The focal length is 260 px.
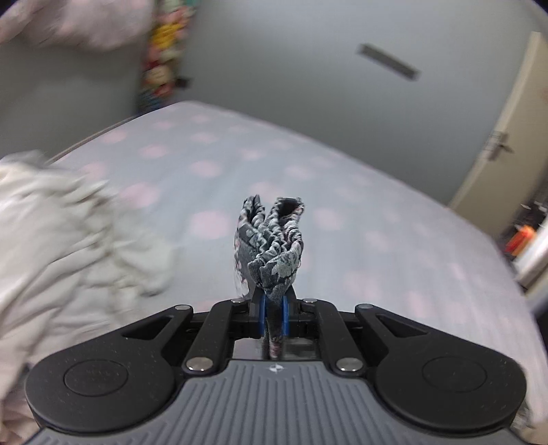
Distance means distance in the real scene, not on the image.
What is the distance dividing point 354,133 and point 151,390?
177.2 centimetres

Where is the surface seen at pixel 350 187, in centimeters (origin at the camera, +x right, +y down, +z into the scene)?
(19.7, -11.6, 66.9)

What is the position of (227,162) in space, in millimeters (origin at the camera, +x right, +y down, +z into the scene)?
(-113, -149, 543)

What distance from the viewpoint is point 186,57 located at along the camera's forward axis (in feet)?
4.782

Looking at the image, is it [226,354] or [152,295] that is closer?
[226,354]

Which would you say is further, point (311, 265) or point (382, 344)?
point (311, 265)

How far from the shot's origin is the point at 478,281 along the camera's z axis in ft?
1.820

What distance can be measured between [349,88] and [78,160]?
1565 mm

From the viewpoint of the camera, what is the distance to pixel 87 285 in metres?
0.178

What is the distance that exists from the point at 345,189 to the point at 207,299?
478mm

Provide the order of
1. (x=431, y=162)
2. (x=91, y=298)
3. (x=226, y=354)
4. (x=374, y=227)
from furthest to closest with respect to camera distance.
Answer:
(x=431, y=162) > (x=374, y=227) > (x=91, y=298) > (x=226, y=354)

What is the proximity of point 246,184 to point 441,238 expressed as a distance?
23.44 inches

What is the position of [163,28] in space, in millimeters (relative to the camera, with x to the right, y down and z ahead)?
(-751, -1317, 1149)

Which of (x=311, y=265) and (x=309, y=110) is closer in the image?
(x=311, y=265)

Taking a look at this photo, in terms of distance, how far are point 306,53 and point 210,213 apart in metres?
1.491

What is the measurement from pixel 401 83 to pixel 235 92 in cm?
114.1

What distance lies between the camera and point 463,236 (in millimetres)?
759

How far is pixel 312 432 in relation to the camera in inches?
1.51

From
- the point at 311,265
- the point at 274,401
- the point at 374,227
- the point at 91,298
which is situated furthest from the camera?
the point at 374,227

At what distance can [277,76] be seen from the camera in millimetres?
1480

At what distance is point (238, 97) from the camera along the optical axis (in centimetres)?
160.5

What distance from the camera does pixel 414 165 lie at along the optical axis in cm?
157.6

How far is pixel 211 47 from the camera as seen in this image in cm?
140.3
